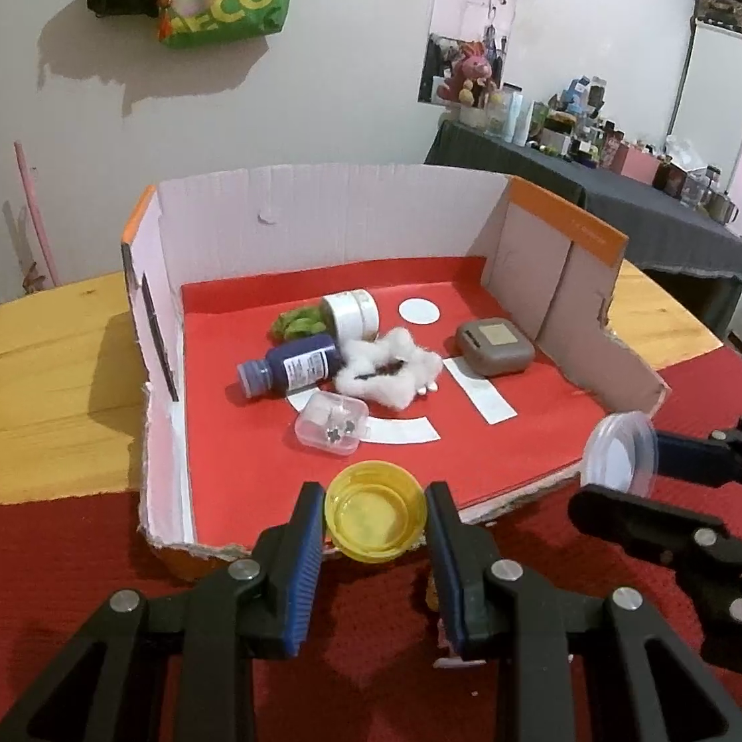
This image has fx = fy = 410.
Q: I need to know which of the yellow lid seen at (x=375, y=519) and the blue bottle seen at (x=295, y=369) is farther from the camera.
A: The blue bottle is deeper.
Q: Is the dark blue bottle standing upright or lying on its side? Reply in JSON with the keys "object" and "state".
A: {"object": "dark blue bottle", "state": "lying on its side"}
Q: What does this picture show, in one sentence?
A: A robot gripper is in front of an open cardboard box lined with red, which holds a few small items such as a bottle, a jar and a fluffy white ring, on a table in a room.
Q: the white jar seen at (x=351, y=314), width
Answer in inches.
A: It's about 1.3 in across.
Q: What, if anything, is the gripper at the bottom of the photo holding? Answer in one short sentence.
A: It is holding a round yellow cap between its two jaws.
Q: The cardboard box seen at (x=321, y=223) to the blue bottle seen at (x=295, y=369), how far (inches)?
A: Straight line: 4.8 in.
